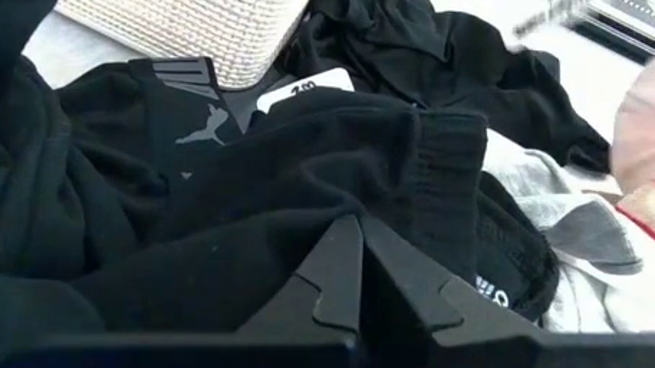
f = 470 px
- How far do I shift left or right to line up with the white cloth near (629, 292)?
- Right: 11.0 cm.
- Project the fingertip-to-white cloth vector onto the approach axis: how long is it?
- 5.0 cm.
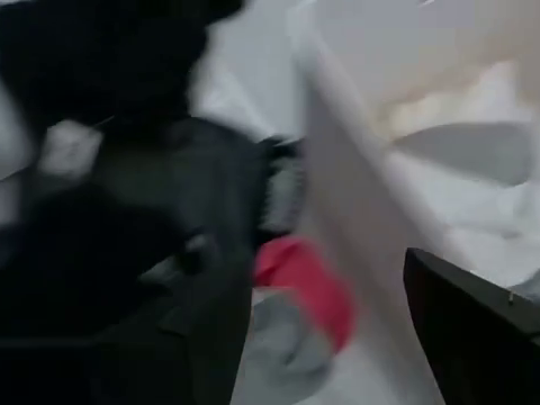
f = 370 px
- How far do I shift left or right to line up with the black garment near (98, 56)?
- Left: 21.0 cm.
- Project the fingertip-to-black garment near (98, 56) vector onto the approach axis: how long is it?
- 29.6 cm.
